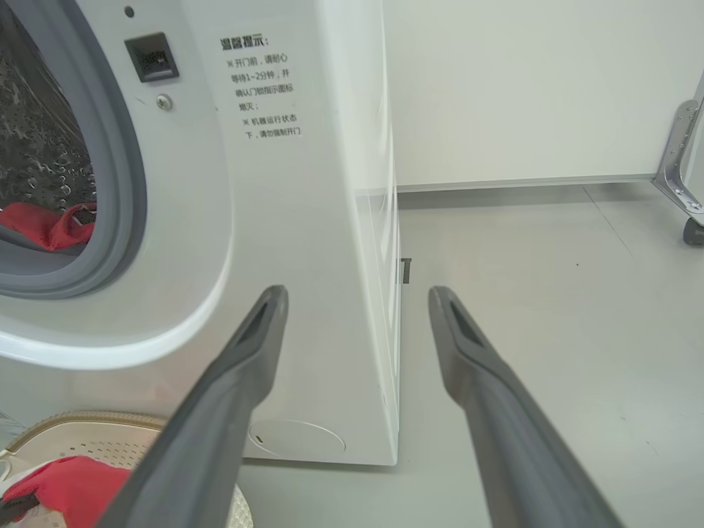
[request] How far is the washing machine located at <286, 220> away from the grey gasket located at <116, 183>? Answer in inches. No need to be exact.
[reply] ~4 inches.
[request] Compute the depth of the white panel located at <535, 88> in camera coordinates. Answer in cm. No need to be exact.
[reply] ~64 centimetres.
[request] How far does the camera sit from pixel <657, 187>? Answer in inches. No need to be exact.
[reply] ~28 inches.
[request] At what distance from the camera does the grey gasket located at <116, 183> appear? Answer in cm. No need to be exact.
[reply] ~21 centimetres.
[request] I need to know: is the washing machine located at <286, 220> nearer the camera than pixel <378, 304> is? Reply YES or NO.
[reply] YES.
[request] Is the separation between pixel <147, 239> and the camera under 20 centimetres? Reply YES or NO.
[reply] NO.
